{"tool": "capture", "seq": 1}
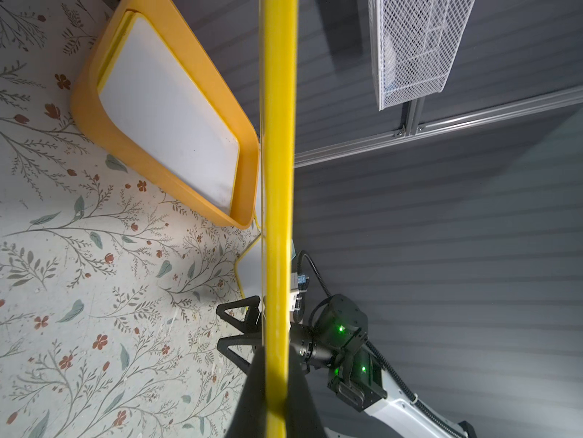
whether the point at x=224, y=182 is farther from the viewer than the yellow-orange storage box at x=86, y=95 yes
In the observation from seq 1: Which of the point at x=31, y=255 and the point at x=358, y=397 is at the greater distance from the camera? the point at x=358, y=397
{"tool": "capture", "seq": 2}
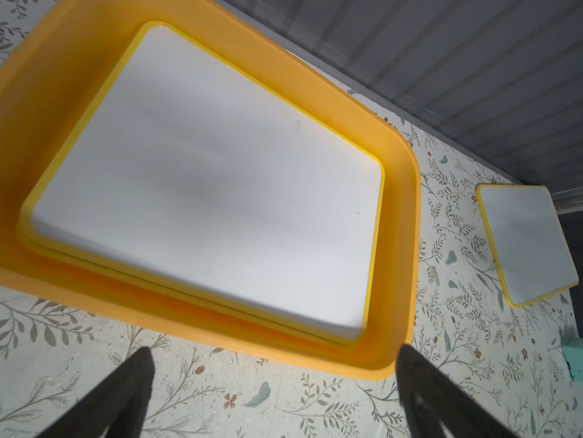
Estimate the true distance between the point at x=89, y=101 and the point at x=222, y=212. 13.7 centimeters
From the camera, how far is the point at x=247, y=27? 22.6 centimeters
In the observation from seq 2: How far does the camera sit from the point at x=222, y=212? 21.5 centimeters
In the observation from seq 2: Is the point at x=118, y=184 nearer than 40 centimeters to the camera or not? yes
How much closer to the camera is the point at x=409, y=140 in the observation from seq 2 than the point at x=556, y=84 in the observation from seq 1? 25.9 centimeters
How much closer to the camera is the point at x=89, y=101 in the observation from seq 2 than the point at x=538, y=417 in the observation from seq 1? 48.7 centimeters
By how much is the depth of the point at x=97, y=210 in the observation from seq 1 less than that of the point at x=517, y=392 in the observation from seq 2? 12.0 centimeters
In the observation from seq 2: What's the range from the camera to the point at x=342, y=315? 24.7 centimeters
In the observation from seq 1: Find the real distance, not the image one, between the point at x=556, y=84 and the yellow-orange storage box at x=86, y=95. 101.8 centimeters
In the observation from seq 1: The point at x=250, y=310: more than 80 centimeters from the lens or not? no
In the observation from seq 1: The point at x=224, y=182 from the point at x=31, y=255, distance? 34.6 centimeters
